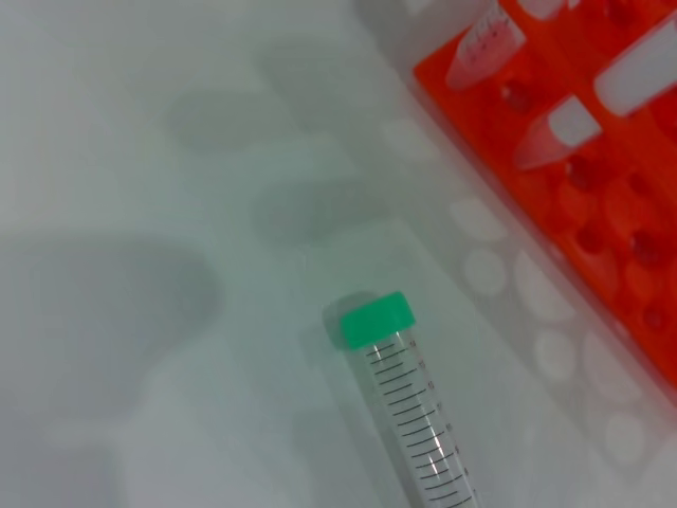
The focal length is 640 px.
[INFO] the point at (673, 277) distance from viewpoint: 23.2 centimetres.
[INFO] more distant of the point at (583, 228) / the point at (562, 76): The point at (583, 228).
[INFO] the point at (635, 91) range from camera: 17.4 centimetres.
